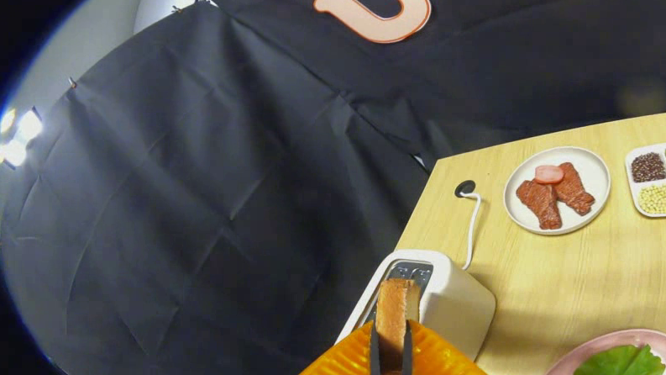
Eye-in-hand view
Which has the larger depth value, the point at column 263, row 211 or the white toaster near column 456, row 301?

The point at column 263, row 211

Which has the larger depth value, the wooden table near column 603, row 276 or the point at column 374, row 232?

The point at column 374, row 232

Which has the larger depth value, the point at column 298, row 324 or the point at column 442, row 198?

The point at column 298, row 324

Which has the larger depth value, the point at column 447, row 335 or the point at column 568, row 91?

The point at column 568, row 91

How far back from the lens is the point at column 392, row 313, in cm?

Approximately 12.6 centimeters

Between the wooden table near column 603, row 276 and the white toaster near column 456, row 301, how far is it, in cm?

Approximately 21.7 centimeters

